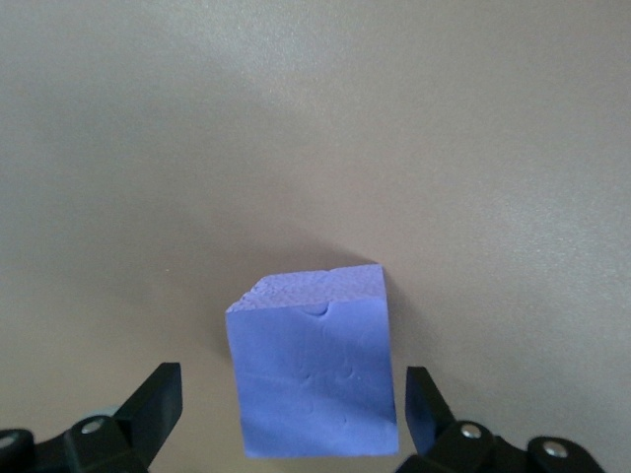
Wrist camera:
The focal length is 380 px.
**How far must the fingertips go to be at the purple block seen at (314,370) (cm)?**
3.4 cm.

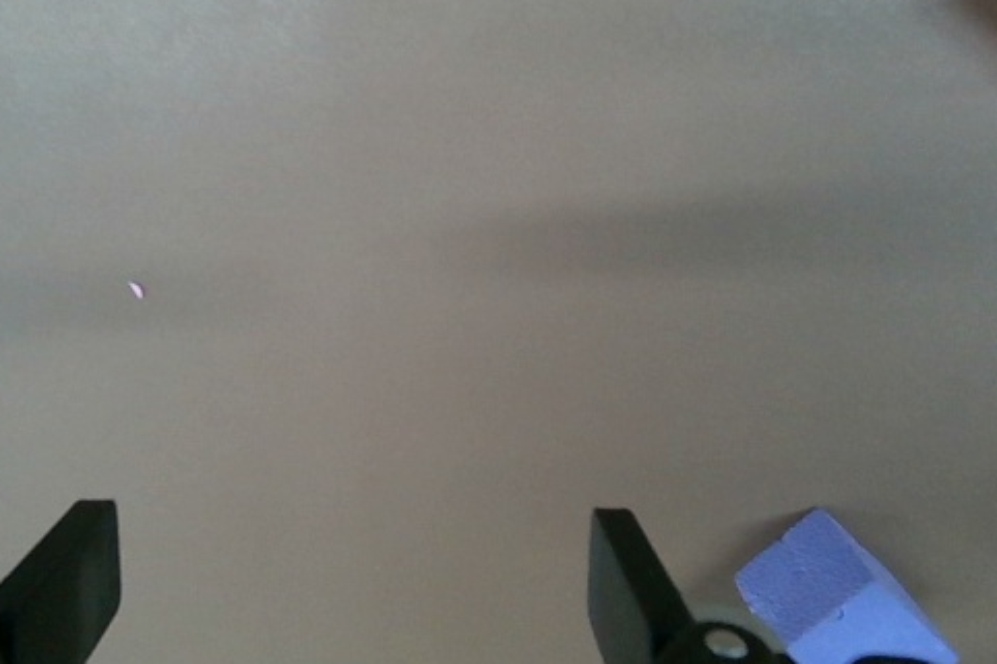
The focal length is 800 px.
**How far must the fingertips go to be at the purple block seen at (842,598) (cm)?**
30.3 cm.

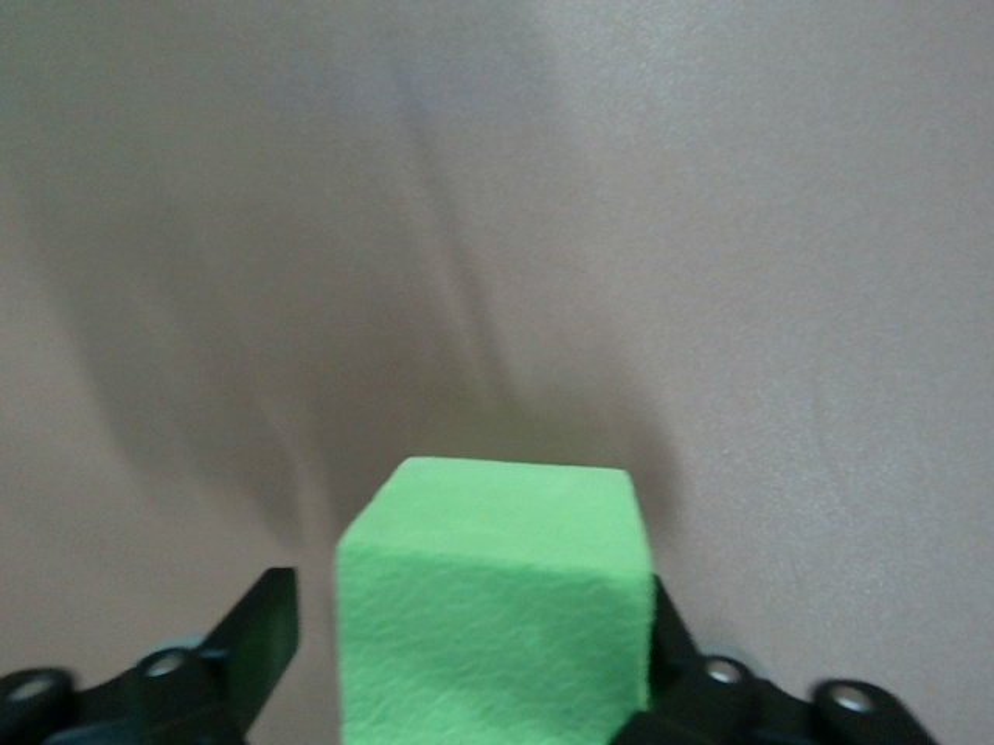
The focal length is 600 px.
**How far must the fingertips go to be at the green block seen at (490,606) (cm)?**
5.8 cm.

